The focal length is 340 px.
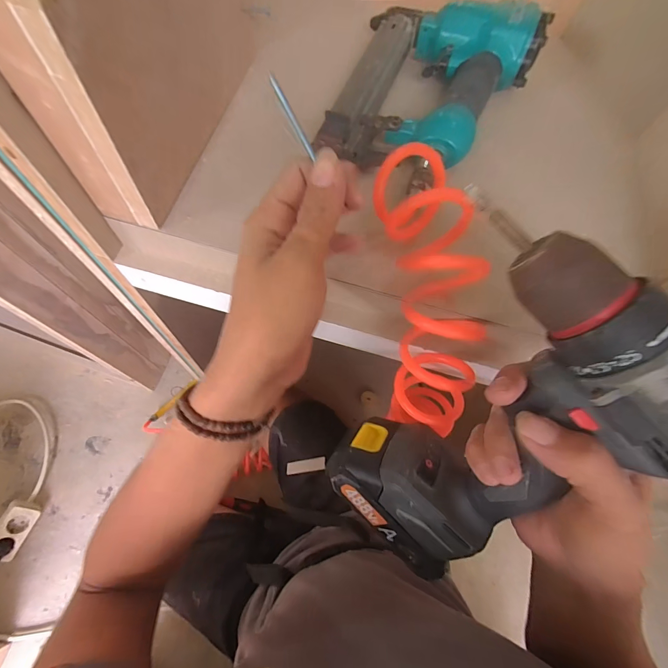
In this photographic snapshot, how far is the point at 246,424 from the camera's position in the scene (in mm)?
196

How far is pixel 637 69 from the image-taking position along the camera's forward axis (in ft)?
1.285

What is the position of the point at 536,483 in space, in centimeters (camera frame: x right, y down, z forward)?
(11.6, 8.7, 20.2)

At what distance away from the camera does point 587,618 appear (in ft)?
0.742

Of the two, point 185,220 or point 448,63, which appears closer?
point 185,220

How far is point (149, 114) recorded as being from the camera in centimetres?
22.6

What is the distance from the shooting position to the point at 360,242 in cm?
27.9

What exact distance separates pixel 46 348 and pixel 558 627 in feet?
4.246

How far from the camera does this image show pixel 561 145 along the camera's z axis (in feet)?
1.394

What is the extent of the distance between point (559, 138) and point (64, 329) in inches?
29.55

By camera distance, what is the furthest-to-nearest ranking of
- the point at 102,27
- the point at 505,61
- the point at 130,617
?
the point at 505,61
the point at 130,617
the point at 102,27

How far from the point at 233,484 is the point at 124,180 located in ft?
2.361

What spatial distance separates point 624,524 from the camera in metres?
0.168

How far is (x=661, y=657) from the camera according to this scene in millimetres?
985

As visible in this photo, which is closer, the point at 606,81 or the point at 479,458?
the point at 479,458

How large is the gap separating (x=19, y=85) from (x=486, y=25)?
0.391 metres

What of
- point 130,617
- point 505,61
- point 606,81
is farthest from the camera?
point 606,81

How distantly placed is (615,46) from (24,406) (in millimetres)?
1304

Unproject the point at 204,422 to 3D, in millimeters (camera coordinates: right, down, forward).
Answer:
(-73, 50, 184)

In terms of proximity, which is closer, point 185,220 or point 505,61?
point 185,220

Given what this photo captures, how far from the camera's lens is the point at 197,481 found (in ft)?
0.714

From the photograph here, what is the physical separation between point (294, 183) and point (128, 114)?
11.9 centimetres

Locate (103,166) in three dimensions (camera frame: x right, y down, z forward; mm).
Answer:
(-154, -111, 220)
